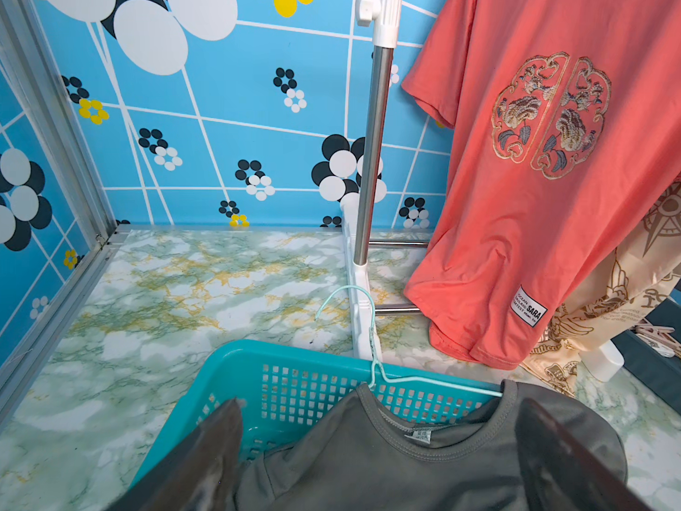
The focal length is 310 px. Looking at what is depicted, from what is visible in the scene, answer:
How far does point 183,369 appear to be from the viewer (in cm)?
43.4

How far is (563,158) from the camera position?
360mm

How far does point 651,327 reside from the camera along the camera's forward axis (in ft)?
1.703

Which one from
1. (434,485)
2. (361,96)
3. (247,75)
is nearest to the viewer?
(434,485)

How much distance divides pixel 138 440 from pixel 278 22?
549mm

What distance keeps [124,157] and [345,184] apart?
397mm

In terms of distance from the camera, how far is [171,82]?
1.693 ft

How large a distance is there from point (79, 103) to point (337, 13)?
0.426 metres

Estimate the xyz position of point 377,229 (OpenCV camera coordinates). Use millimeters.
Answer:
(95, -61, 736)

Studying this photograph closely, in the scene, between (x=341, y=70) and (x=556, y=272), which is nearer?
(x=556, y=272)

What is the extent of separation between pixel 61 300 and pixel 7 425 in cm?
18.3

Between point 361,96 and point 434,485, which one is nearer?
point 434,485

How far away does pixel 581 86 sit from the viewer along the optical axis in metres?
0.329

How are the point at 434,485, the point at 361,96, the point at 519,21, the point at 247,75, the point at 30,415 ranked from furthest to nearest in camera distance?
the point at 361,96, the point at 247,75, the point at 30,415, the point at 519,21, the point at 434,485

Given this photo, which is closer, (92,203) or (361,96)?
(361,96)

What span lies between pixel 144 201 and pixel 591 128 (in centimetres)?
72.9

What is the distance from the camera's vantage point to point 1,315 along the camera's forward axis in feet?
1.528

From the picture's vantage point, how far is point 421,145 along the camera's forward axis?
0.624 meters

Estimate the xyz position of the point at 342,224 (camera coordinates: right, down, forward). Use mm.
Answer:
(9, -67, 689)

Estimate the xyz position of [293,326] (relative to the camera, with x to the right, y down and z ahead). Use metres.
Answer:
(-0.068, 0.100, 0.493)

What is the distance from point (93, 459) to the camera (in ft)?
1.187

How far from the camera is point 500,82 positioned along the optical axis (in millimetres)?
399

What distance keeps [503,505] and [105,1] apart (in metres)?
0.723
